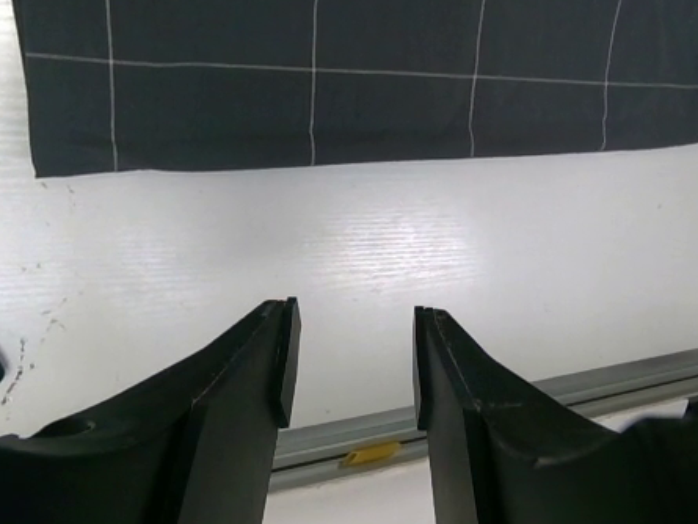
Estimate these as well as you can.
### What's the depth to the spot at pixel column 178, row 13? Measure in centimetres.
~28.7 centimetres

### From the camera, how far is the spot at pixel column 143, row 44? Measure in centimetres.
~28.6 centimetres

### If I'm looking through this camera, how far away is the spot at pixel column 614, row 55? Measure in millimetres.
~380 millimetres

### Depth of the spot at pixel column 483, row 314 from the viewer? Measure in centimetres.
~43.0 centimetres

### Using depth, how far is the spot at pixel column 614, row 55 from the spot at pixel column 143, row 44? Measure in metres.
~0.281 metres

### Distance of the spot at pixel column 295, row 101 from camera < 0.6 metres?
Yes

